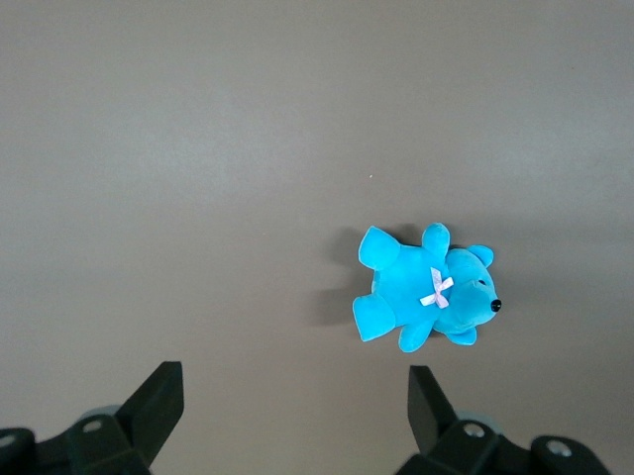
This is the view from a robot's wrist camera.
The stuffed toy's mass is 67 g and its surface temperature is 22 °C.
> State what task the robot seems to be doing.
The gripper seems to be getting ready to pick up the stuffed toy, with its jaws open and nothing between them.
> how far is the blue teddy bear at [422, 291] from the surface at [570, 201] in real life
9.7 inches
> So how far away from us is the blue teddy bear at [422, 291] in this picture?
19.9 inches
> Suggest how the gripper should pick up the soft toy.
Close the jaws gently around the middle of its body, since it is soft and will squash easily.
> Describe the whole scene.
A bright blue stuffed bear with a pale bow lies on a plain greyish surface. Two black gripper fingers reach in from the bottom edge of the view, and the rest of the surface is mostly bare.
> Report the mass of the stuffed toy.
The stuffed toy's mass is 67 g.
